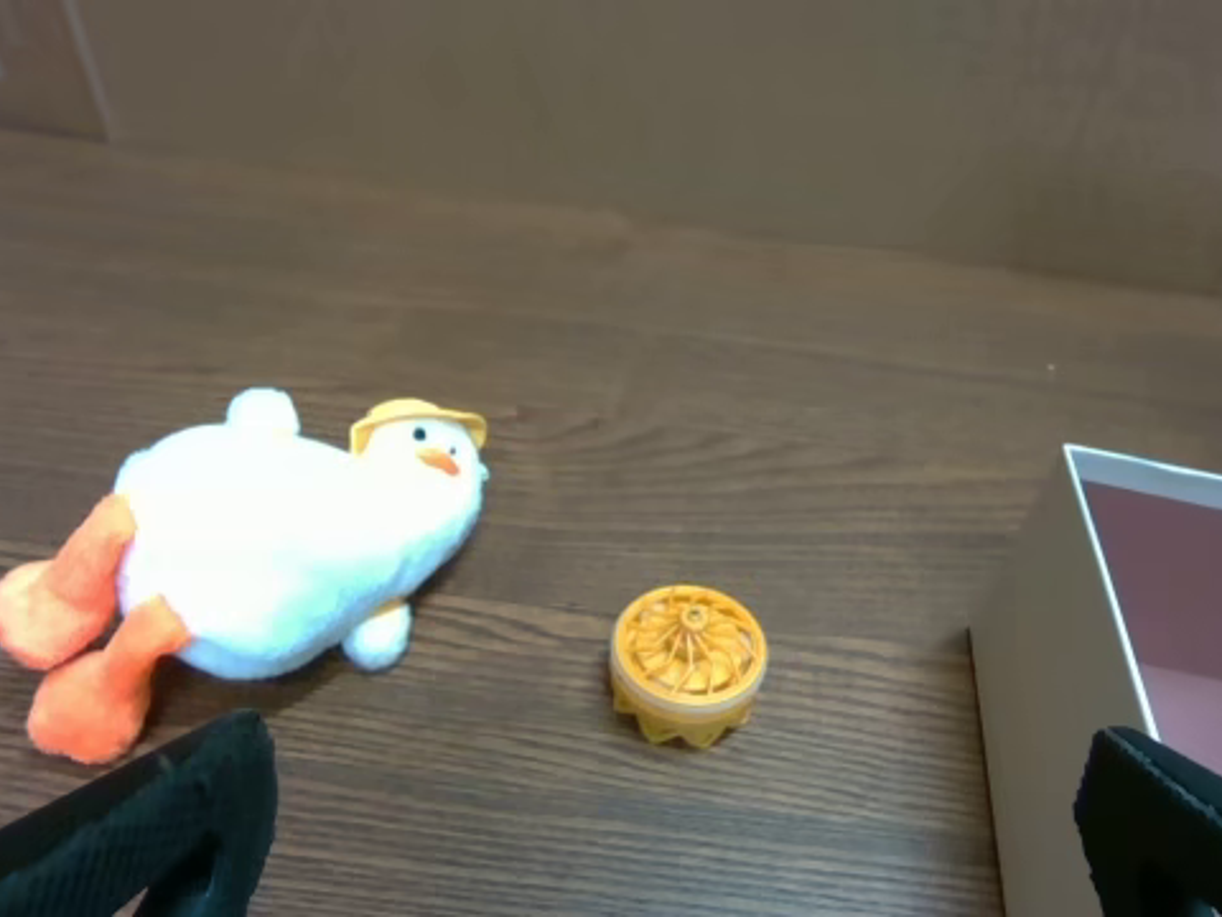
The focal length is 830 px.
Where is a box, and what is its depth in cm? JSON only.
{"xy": [1197, 587], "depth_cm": 29.1}
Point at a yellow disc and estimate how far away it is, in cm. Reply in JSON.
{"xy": [688, 638], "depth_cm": 27.5}
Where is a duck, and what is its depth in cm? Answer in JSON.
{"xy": [263, 538], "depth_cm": 23.6}
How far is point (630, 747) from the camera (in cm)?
26.7
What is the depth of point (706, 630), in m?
0.280
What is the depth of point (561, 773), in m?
0.257
